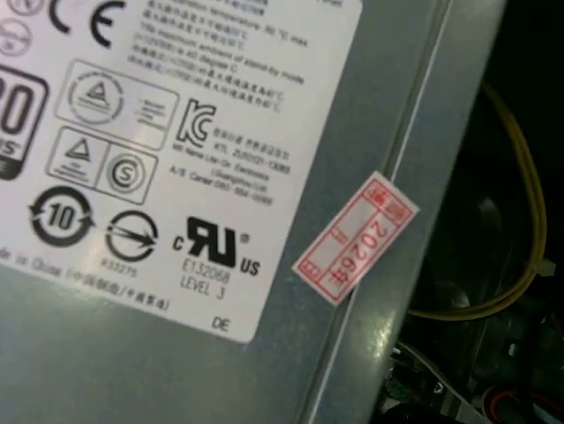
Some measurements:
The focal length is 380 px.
What's the spatial distance between the surface at x=448, y=301 and the surface at x=196, y=80? Measure in cm. Just the number. 19.3
10 cm: is the surface at x=513, y=229 farther than that from the camera? Answer yes or no. yes
Would you say the surface at x=149, y=175 or the surface at x=516, y=330 is farther from the camera? surface at x=516, y=330
Which of these is closer to the viewer: the surface at x=448, y=301 or the surface at x=196, y=80? surface at x=196, y=80
Depth of the surface at x=337, y=24 from the viewer? Measure in cm. Just the number. 4.5
